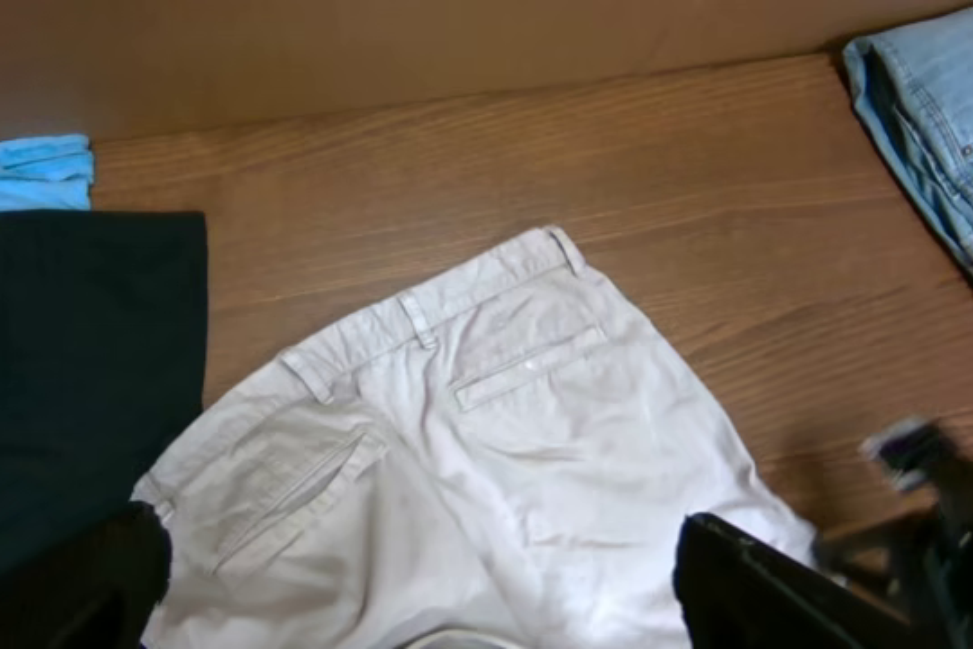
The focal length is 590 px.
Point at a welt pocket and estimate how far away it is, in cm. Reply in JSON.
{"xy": [550, 357], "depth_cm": 49.5}
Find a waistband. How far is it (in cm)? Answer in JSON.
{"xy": [402, 318], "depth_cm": 49.0}
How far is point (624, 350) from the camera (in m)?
0.504
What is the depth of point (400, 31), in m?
0.435
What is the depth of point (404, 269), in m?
0.502
